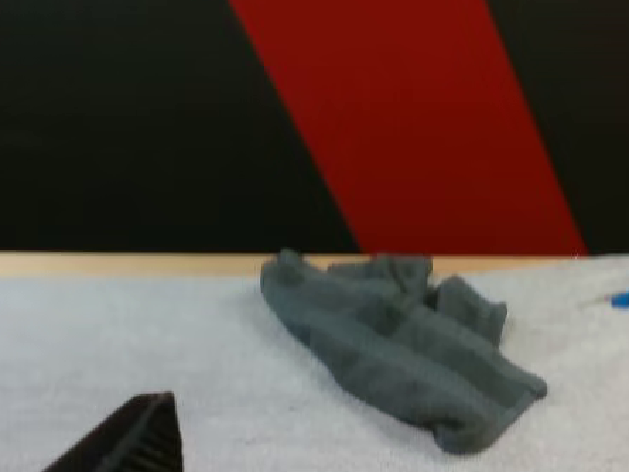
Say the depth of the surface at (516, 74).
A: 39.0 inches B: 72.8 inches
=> A
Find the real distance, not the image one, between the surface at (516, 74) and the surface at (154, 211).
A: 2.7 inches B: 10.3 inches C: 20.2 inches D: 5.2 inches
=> C
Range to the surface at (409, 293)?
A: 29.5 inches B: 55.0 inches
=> A
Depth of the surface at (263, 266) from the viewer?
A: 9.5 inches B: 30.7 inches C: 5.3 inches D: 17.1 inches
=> B
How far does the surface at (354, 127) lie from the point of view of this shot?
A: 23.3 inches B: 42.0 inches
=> B
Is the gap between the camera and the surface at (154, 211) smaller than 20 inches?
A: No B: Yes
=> A
